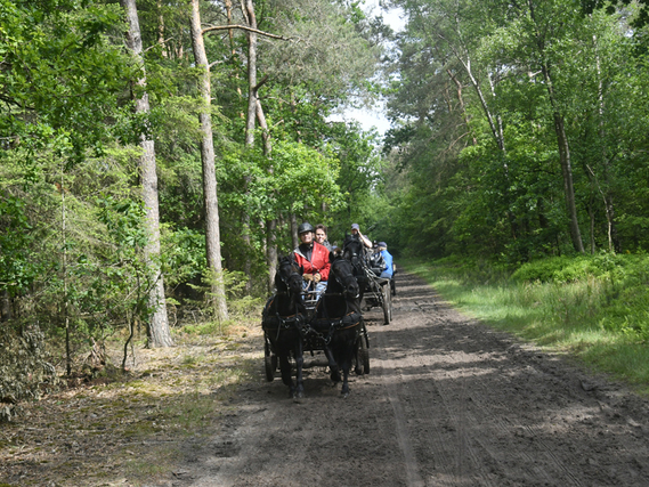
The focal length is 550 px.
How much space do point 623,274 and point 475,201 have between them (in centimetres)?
1447

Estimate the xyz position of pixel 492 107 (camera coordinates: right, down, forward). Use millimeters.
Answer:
(7484, -6060, 24462)

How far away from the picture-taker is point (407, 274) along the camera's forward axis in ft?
126

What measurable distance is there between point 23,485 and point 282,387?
4041 millimetres

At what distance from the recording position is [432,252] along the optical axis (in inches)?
1970

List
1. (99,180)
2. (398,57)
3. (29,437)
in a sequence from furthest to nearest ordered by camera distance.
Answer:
1. (398,57)
2. (99,180)
3. (29,437)

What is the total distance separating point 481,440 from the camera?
5.18 m

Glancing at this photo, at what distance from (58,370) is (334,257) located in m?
5.99

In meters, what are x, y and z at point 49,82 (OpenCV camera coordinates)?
(-3.40, -1.99, 6.72)

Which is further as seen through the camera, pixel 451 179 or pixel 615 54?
pixel 451 179

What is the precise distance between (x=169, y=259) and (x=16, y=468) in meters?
5.06

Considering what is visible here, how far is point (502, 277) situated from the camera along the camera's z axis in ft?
72.1

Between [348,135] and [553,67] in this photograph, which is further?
[348,135]

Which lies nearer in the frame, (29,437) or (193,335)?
(29,437)

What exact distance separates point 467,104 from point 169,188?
22.2 meters

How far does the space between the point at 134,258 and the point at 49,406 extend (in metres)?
2.72

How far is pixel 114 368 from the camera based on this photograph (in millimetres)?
9902

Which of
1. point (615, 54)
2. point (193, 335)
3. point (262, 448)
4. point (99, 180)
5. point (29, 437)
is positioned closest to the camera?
point (262, 448)

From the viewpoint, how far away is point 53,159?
30.7 feet

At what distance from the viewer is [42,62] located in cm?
673

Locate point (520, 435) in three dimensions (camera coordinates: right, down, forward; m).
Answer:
(1.88, 1.83, 5.24)

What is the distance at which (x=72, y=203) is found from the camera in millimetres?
9863

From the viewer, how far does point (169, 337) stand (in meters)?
13.2
